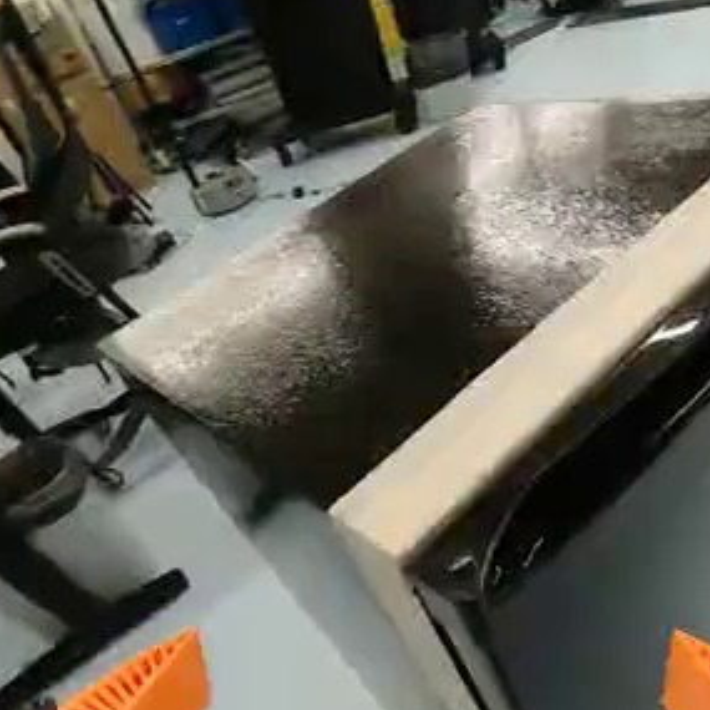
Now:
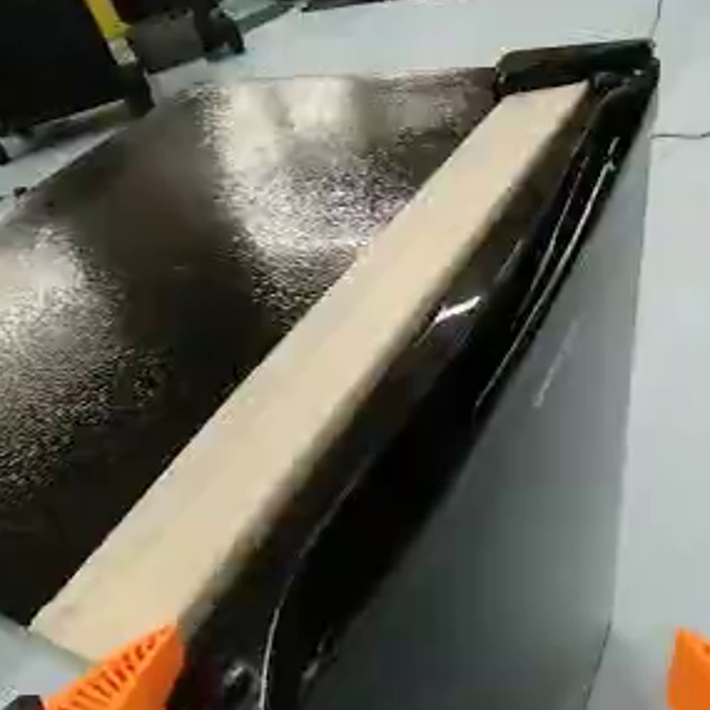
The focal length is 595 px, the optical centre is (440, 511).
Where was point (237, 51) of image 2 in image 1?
[499, 67]
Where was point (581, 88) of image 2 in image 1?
out of view
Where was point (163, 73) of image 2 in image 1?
[430, 88]
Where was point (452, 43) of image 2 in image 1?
out of view
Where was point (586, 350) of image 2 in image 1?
out of view
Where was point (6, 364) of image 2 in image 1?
[316, 325]
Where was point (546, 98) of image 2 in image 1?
out of view
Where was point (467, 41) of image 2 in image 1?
out of view
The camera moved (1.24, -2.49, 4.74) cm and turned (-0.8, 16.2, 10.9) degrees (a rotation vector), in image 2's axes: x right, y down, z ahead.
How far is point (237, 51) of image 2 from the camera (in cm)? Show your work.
Same point in image 1: (499, 67)
Lens distortion: small
With the camera's turn undone = (499, 67) rotated by (0.8, -16.2, -10.9) degrees = (239, 52)
Disparity in x = 239 - 237 = 2 px, too small to triangulate
Estimated depth ≈ 371.8 cm
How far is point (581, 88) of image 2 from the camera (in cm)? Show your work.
Same point in image 1: out of view, so can't triangulate
Estimated depth ≈ 36.7 cm
